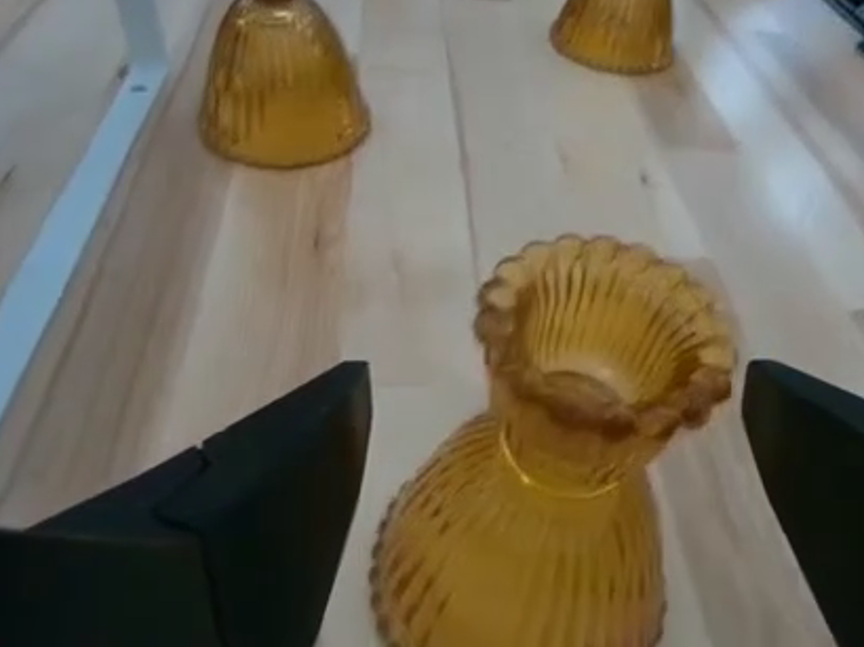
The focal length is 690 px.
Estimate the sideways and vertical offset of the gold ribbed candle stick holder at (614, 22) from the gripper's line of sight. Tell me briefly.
Translate 49mm to the right and 60mm up.
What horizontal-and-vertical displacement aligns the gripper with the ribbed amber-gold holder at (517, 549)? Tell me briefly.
7mm to the left and 37mm down should do it.
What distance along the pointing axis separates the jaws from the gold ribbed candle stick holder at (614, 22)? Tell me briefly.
About 287mm along the axis.
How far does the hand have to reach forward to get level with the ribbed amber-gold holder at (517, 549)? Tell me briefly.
Around 7mm forward.
